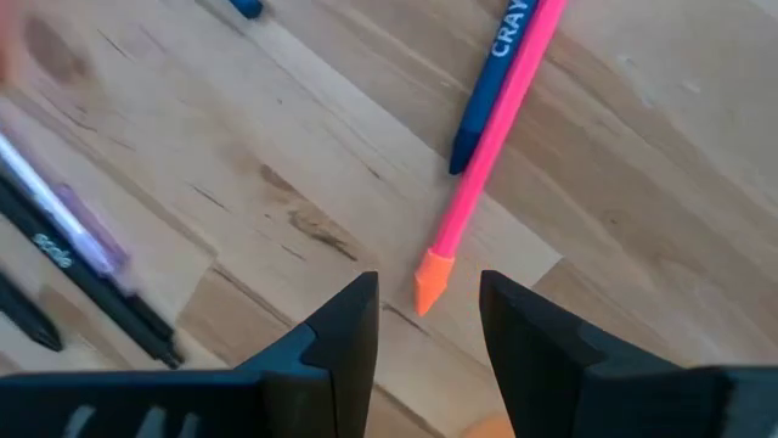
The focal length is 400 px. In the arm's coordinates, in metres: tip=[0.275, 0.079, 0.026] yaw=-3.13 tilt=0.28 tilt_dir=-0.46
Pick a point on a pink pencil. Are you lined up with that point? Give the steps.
Pink pencil: pixel (499, 135)
Going straight down, the gripper lands at: (448, 251)
Gap right in the image ≈ 0.014 m
Gap up in the image ≈ 0.041 m
Image right, in the arm's axes = (cos(yaw), sin(yaw)) = (cos(-3.13), sin(-3.13)) = (-1.000, -0.012)
Image up, in the arm's axes = (-sin(yaw), cos(yaw)) = (0.012, -1.000)
Move = gap right * image right + gap up * image up = 0.014 * (-1.000, -0.012) + 0.041 * (0.012, -1.000) = (-0.014, -0.041) m
Target = tip + move = (0.275, 0.079) + (-0.014, -0.041) = (0.261, 0.038) m
Distance to move = sqrt((-0.014)^2 + (-0.041)^2) = 0.043 m
Lined up (within 0.02 m)? 0.043 >= 0.02, so no
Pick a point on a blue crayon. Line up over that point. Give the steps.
Blue crayon: pixel (492, 78)
Going straight down, the gripper lands at: (448, 251)
Gap right in the image ≈ 0.012 m
Gap up in the image ≈ 0.058 m
Image right, in the arm's axes = (cos(yaw), sin(yaw)) = (cos(-3.13), sin(-3.13)) = (-1.000, -0.012)
Image up, in the arm's axes = (-sin(yaw), cos(yaw)) = (0.012, -1.000)
Move = gap right * image right + gap up * image up = 0.012 * (-1.000, -0.012) + 0.058 * (0.012, -1.000) = (-0.011, -0.058) m
Target = tip + move = (0.275, 0.079) + (-0.011, -0.058) = (0.264, 0.021) m
Distance to move = sqrt((-0.011)^2 + (-0.058)^2) = 0.059 m
Lined up before moving (within 0.02 m)? 0.059 >= 0.02, so no
